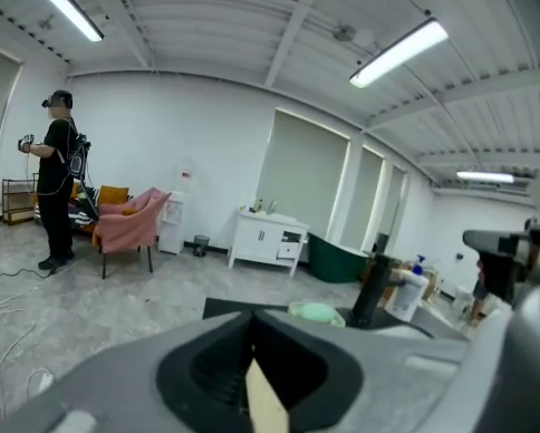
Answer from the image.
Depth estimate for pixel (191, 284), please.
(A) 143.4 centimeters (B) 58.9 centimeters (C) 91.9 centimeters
(A)
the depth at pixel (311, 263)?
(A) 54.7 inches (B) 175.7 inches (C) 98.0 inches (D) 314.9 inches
(C)
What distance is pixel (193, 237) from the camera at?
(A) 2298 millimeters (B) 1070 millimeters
(A)
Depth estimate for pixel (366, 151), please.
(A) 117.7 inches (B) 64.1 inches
(A)
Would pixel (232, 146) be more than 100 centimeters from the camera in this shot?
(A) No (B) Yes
(B)
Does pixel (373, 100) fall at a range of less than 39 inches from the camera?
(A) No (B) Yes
(A)
